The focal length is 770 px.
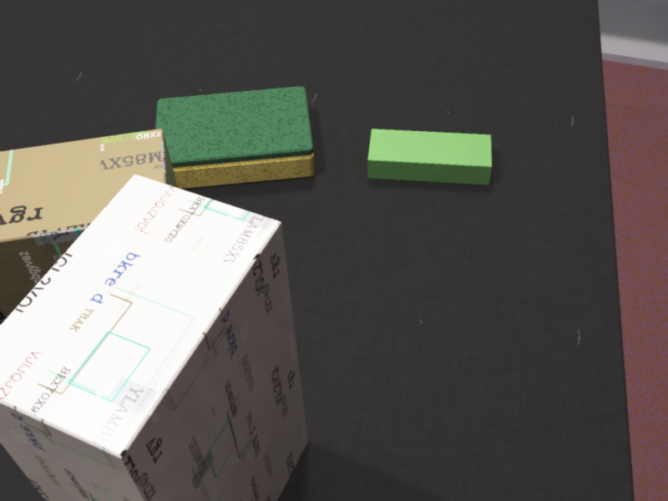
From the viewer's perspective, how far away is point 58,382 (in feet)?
0.739

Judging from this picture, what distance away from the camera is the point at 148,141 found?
0.421 meters

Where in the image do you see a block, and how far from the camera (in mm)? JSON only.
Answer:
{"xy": [430, 156], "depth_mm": 500}

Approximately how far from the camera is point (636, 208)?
139.7 centimetres

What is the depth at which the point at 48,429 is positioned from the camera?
0.725 ft

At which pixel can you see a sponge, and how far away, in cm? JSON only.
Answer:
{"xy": [237, 136], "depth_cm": 50.5}

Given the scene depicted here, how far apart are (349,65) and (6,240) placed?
1.014 feet

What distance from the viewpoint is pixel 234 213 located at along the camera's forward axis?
10.53 inches

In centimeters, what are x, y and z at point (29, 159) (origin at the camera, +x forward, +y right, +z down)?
(41.5, -16.4, -4.9)

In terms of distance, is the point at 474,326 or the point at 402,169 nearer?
the point at 474,326

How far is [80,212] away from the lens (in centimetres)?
38.8

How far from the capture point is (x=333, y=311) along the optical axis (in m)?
0.442

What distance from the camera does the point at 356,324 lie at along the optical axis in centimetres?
43.6

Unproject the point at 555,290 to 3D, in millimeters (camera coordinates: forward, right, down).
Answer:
(448, 129, 23)

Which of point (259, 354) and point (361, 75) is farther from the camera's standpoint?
point (361, 75)

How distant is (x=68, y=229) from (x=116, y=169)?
45 mm

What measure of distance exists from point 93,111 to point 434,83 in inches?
9.99

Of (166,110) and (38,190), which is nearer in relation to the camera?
(38,190)

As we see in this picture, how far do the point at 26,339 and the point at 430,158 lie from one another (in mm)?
318
